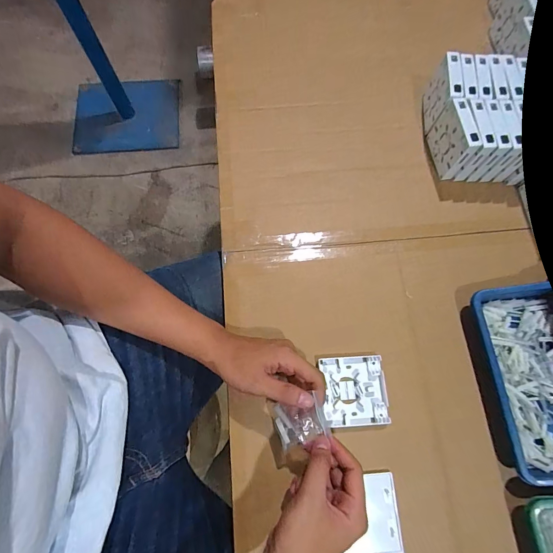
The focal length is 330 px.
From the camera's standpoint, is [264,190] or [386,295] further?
[264,190]

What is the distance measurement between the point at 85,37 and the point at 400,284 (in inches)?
49.67

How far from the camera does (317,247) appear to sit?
508mm

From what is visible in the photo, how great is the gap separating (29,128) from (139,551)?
1689mm

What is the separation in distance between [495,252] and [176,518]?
1.862ft

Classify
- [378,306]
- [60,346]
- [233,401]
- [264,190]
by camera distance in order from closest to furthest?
1. [60,346]
2. [233,401]
3. [378,306]
4. [264,190]

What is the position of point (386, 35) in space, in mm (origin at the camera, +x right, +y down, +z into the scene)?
(213, -466, 631)

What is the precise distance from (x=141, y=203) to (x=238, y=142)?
3.028 ft

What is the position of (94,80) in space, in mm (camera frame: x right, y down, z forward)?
(-844, -910, 1517)

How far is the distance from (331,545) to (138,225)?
4.110 ft

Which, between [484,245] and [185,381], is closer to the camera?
[185,381]

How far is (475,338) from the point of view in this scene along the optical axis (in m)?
0.467

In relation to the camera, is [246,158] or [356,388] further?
[246,158]

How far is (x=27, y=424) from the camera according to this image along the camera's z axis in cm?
24.9

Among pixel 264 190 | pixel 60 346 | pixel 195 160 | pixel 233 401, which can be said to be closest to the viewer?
pixel 60 346

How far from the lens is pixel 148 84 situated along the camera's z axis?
1.519 m

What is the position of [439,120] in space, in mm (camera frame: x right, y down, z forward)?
(262, -251, 527)

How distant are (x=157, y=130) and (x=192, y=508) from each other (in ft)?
4.797

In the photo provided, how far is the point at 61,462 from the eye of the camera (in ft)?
0.882

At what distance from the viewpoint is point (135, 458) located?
1.155ft

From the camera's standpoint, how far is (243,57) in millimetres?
616

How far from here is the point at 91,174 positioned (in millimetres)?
1364

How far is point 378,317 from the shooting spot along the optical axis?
1.546ft
